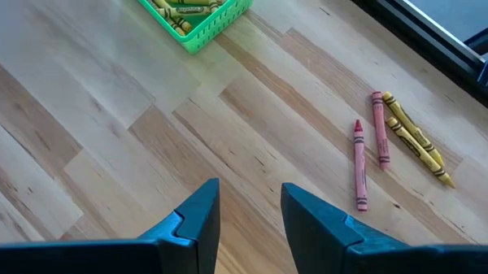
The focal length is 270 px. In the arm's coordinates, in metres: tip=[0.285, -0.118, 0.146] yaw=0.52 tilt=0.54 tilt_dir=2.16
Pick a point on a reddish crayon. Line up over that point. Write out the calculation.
Reddish crayon: pixel (362, 206)
Spot straight below the gripper: (249, 193)
Gap right in the picture ≈ 0.110 m
Gap up in the picture ≈ -0.012 m
Picture right, in the arm's axes = (cos(yaw), sin(yaw)) = (cos(0.52), sin(0.52)) = (0.868, 0.497)
Picture up, in the arm's axes = (-sin(yaw), cos(yaw)) = (-0.497, 0.868)
Move = gap right × picture right + gap up × picture up = 0.110 × (0.868, 0.497) + (-0.012) × (-0.497, 0.868) = (0.101, 0.044) m
Goal = tip + move = (0.285, -0.118) + (0.101, 0.044) = (0.386, -0.074) m
Distance to move = √(0.101² + 0.044²) = 0.110 m
Lined up to begin with (within 0.02 m)? 0.110 ≥ 0.02, so no
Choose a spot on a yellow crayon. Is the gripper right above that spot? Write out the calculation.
Yellow crayon: pixel (407, 138)
Spot straight below the gripper: (249, 193)
Gap right in the picture ≈ 0.160 m
Gap up in the picture ≈ 0.055 m
Picture right, in the arm's axes = (cos(yaw), sin(yaw)) = (cos(0.52), sin(0.52)) = (0.868, 0.497)
Picture up, in the arm's axes = (-sin(yaw), cos(yaw)) = (-0.497, 0.868)
Move = gap right × picture right + gap up × picture up = 0.160 × (0.868, 0.497) + 0.055 × (-0.497, 0.868) = (0.112, 0.127) m
Goal = tip + move = (0.285, -0.118) + (0.112, 0.127) = (0.397, 0.009) m
Distance to move = √(0.112² + 0.127²) = 0.169 m
Lined up (within 0.02 m)? 0.169 ≥ 0.02, so no
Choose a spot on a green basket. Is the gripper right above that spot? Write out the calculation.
Green basket: pixel (208, 24)
Spot straight below the gripper: (249, 193)
Gap right in the picture ≈ -0.038 m
Gap up in the picture ≈ 0.153 m
Picture right, in the arm's axes = (cos(yaw), sin(yaw)) = (cos(0.52), sin(0.52)) = (0.868, 0.497)
Picture up, in the arm's axes = (-sin(yaw), cos(yaw)) = (-0.497, 0.868)
Move = gap right × picture right + gap up × picture up = -0.038 × (0.868, 0.497) + 0.153 × (-0.497, 0.868) = (-0.109, 0.114) m
Goal = tip + move = (0.285, -0.118) + (-0.109, 0.114) = (0.176, -0.004) m
Distance to move = √((-0.109)² + 0.114²) = 0.158 m
Lined up (within 0.02 m)? 0.158 ≥ 0.02, so no
